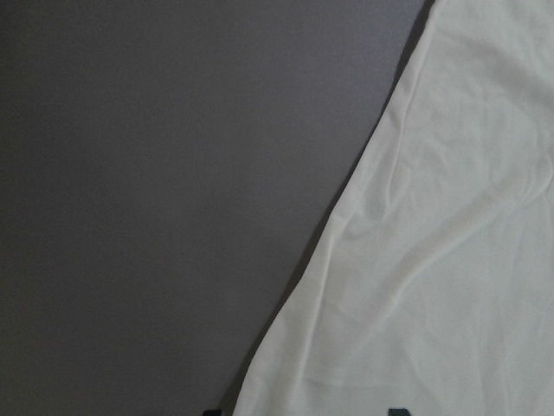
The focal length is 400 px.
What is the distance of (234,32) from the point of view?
17.2 cm

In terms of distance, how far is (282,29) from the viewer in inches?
7.02

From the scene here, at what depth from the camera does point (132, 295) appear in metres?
0.161

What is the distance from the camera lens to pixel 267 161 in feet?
0.581

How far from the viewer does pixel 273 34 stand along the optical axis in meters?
0.177

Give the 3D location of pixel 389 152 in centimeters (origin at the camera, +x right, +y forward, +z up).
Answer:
(5.4, 19.4, 2.8)

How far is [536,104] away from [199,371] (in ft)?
0.721

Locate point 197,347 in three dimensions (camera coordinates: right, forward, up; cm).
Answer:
(-3.3, 16.8, -5.8)

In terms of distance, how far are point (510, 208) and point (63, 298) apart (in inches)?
8.56

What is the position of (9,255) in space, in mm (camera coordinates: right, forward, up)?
(-99, 148, -17)

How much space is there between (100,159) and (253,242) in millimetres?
70

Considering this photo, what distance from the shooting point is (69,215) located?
0.504 ft

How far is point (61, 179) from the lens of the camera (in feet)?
0.502

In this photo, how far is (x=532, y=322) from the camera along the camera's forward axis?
0.221 m

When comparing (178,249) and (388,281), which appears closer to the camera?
(178,249)

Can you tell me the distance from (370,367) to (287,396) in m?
0.042

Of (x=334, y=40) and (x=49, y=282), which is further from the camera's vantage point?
(x=334, y=40)

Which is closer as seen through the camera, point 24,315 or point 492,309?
point 24,315

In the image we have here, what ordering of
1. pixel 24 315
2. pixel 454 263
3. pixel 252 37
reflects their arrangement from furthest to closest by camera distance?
pixel 454 263 → pixel 252 37 → pixel 24 315

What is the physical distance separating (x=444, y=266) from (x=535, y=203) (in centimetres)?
6.6

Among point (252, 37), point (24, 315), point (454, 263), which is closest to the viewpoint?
point (24, 315)

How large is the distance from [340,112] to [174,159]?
0.259 feet

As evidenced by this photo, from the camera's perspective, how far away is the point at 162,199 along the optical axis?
0.538ft
